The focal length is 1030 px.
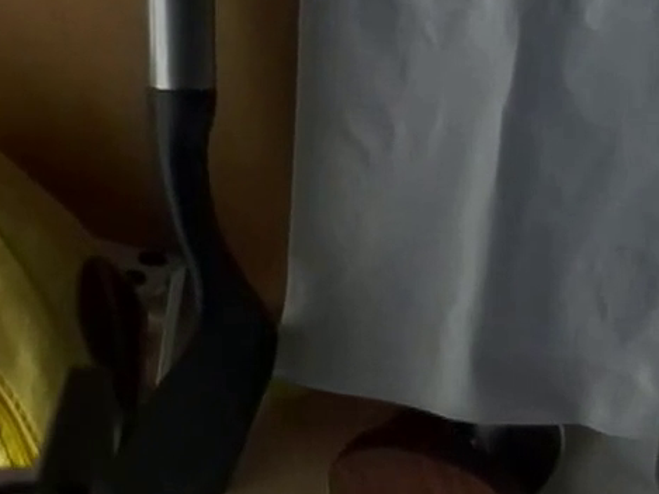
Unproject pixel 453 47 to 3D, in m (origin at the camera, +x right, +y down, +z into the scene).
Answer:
(0.037, -0.062, 0.328)

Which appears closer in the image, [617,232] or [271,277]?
[617,232]

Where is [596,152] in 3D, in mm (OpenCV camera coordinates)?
(80, -29, 327)

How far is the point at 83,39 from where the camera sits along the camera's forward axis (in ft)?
1.183

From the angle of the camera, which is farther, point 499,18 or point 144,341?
point 144,341

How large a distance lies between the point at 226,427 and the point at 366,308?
0.212 ft

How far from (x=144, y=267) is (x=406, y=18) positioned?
12.5cm

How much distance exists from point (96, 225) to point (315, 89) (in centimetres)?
10.3

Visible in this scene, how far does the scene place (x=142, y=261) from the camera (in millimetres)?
380

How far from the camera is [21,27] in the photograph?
364mm

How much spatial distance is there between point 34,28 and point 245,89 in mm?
82

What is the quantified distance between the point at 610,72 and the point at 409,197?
70 mm

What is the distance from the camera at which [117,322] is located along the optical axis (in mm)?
334

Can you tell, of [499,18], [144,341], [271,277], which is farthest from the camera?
[271,277]

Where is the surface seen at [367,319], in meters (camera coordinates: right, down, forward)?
(0.012, 0.025, 0.354)

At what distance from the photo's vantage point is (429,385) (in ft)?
1.135

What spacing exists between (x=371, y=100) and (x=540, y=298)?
8.3 cm

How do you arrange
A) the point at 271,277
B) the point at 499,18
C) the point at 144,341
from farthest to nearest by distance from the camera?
the point at 271,277 → the point at 144,341 → the point at 499,18

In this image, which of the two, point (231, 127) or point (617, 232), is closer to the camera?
point (617, 232)

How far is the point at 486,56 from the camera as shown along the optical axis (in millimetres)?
325

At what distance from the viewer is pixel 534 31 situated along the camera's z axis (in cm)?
32.0

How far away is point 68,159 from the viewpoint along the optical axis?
0.378 m

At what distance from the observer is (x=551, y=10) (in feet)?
1.043
